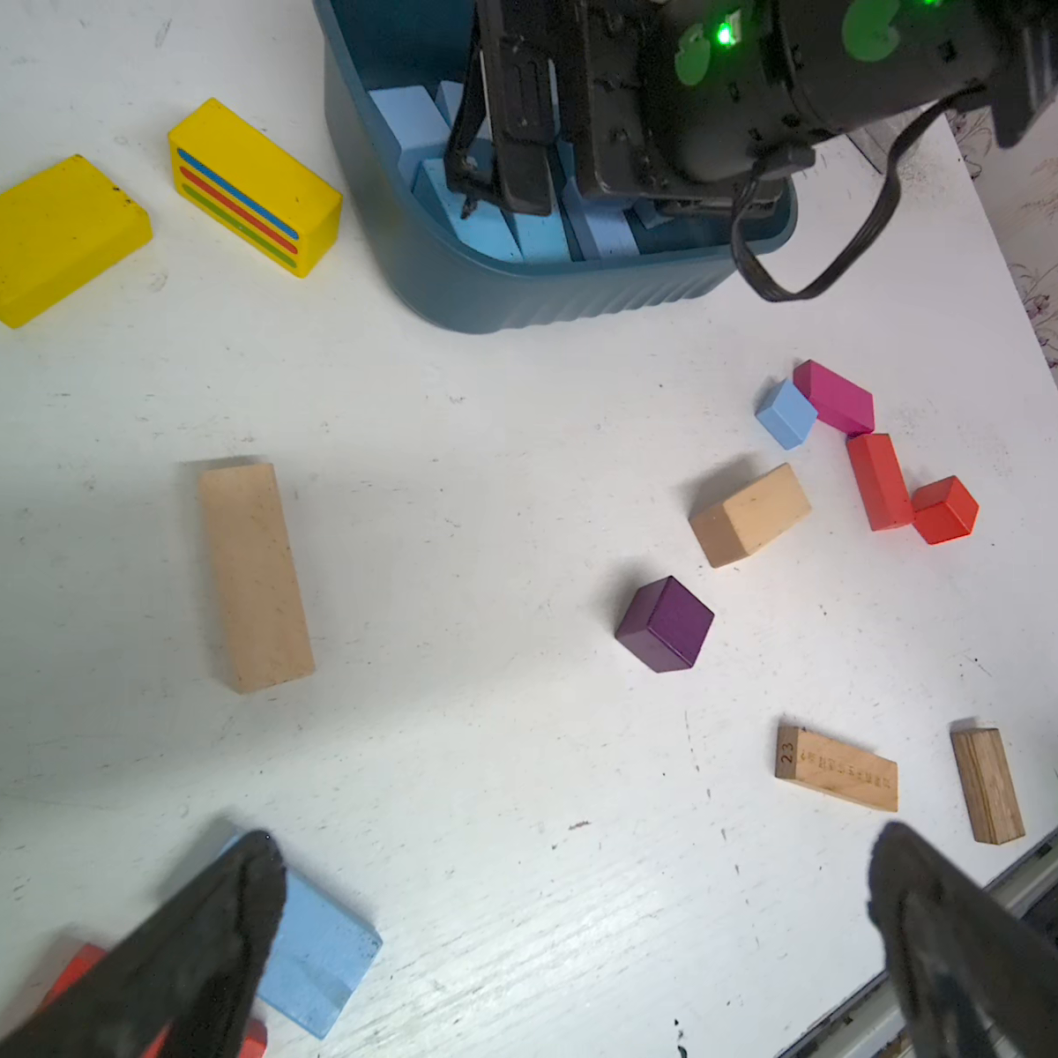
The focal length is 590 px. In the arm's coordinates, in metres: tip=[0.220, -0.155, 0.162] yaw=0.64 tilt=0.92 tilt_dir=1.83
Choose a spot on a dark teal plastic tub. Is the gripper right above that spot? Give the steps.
Dark teal plastic tub: pixel (392, 41)
Going straight down, the gripper lands at: (399, 802)
Gap right in the image: about -0.043 m
Gap up in the image: about 0.312 m
Image right, in the arm's axes = (cos(yaw), sin(yaw)) = (cos(0.64), sin(0.64)) = (0.802, 0.597)
Image up, in the arm's axes = (-sin(yaw), cos(yaw)) = (-0.597, 0.802)
Move = gap right * image right + gap up * image up = -0.043 * (0.802, 0.597) + 0.312 * (-0.597, 0.802) = (-0.221, 0.225) m
Goal = tip + move = (0.220, -0.155) + (-0.221, 0.225) = (-0.001, 0.070) m
Distance to move = sqrt((-0.221)^2 + 0.225^2) = 0.315 m
Lined up (within 0.02 m)? 0.315 >= 0.02, so no
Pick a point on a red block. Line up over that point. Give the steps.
Red block: pixel (875, 460)
Going straight down, the gripper lands at: (399, 802)
Gap right in the image: about 0.287 m
Gap up in the image: about 0.189 m
Image right, in the arm's axes = (cos(yaw), sin(yaw)) = (cos(0.64), sin(0.64)) = (0.802, 0.597)
Image up, in the arm's axes = (-sin(yaw), cos(yaw)) = (-0.597, 0.802)
Move = gap right * image right + gap up * image up = 0.287 * (0.802, 0.597) + 0.189 * (-0.597, 0.802) = (0.117, 0.323) m
Goal = tip + move = (0.220, -0.155) + (0.117, 0.323) = (0.337, 0.168) m
Distance to move = sqrt(0.117^2 + 0.323^2) = 0.344 m
Lined up before the move (within 0.02 m)? 0.344 >= 0.02, so no
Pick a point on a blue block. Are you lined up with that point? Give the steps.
Blue block: pixel (786, 413)
Going straight down, the gripper lands at: (399, 802)
Gap right in the image: about 0.210 m
Gap up in the image: about 0.202 m
Image right, in the arm's axes = (cos(yaw), sin(yaw)) = (cos(0.64), sin(0.64)) = (0.802, 0.597)
Image up, in the arm's axes = (-sin(yaw), cos(yaw)) = (-0.597, 0.802)
Move = gap right * image right + gap up * image up = 0.210 * (0.802, 0.597) + 0.202 * (-0.597, 0.802) = (0.048, 0.287) m
Goal = tip + move = (0.220, -0.155) + (0.048, 0.287) = (0.268, 0.132) m
Distance to move = sqrt(0.048^2 + 0.287^2) = 0.291 m
Lined up (within 0.02 m)? 0.291 >= 0.02, so no
